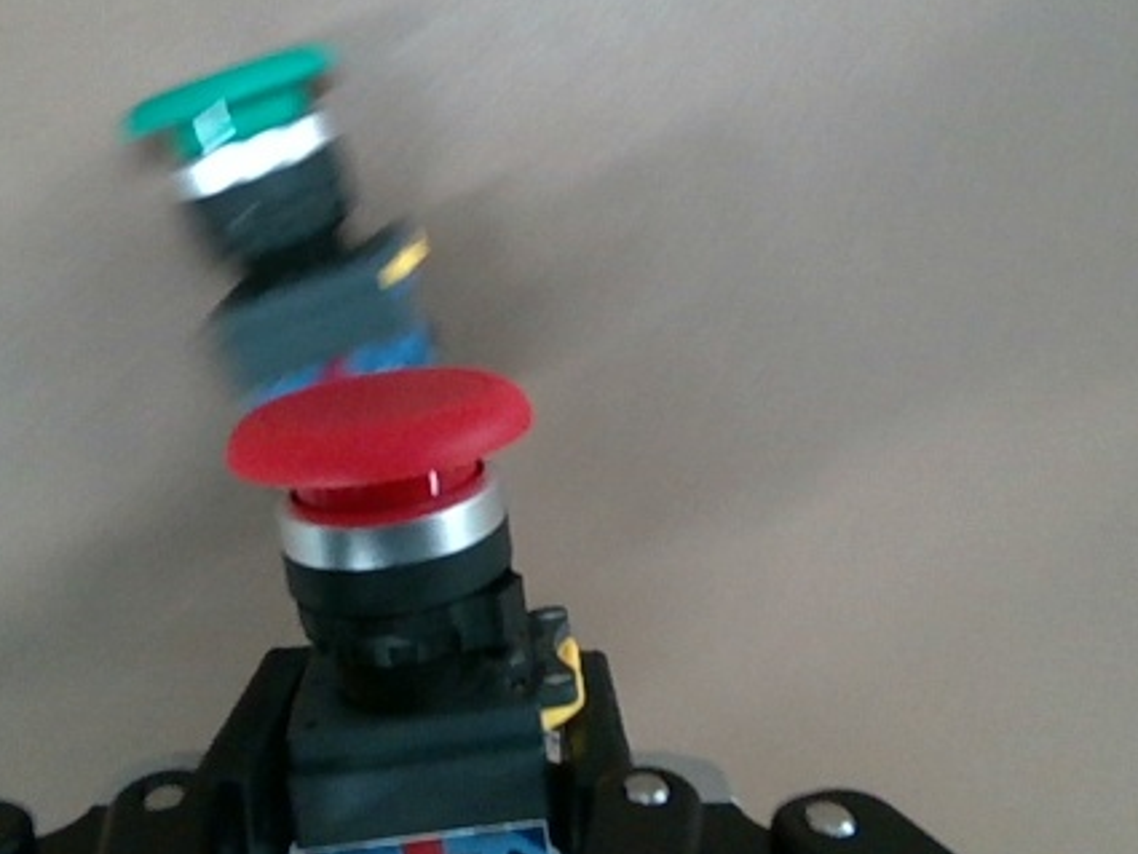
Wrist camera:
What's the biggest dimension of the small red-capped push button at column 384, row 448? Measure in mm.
39 mm.
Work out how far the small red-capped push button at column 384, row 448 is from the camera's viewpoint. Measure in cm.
13.0 cm.
